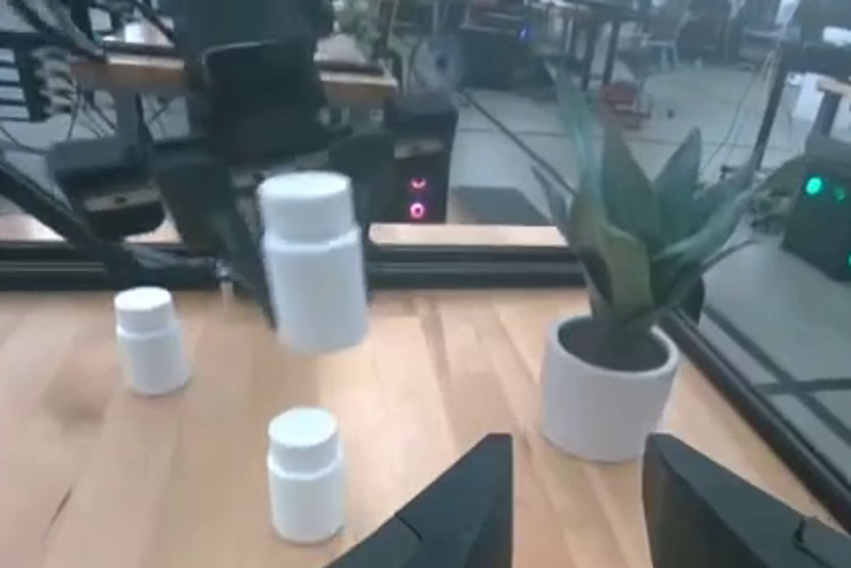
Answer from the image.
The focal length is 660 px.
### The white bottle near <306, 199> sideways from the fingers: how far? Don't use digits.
Ninety-four millimetres to the left.

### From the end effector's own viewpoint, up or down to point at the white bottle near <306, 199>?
Up.

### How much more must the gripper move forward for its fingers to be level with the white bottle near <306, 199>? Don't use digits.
One hundred sixty-one millimetres.

